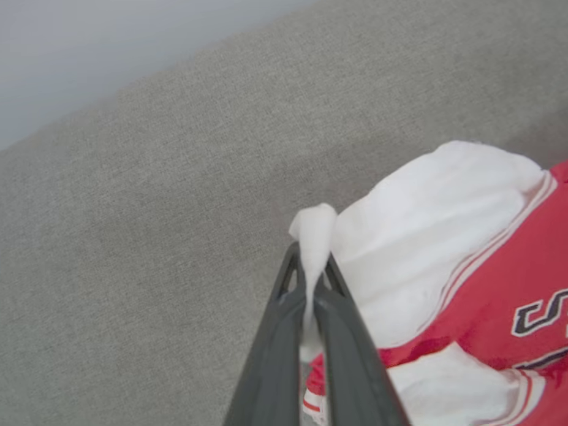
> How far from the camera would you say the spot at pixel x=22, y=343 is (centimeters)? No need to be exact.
The depth is 28 centimeters.
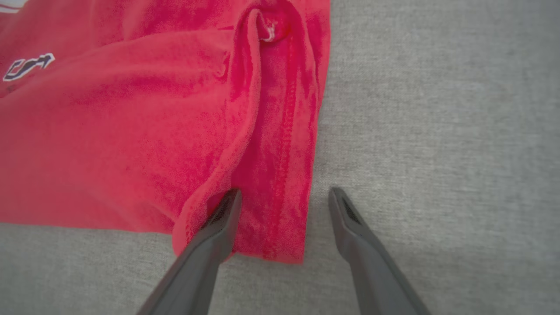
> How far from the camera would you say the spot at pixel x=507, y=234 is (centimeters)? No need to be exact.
The depth is 9 centimeters.
